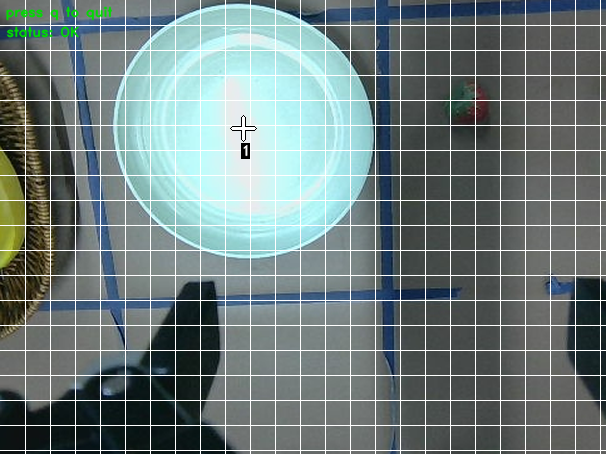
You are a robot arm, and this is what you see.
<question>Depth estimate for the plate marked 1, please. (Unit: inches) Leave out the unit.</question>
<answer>18.2</answer>
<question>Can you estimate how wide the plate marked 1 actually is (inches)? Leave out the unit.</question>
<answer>7.8</answer>
